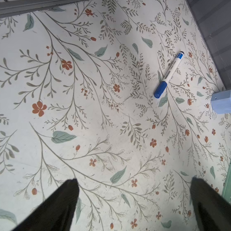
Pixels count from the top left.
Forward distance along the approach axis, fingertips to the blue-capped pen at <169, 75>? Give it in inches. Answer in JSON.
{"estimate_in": 9.7}
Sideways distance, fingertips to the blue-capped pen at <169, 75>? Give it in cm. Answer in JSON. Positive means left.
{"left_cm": -8.4}
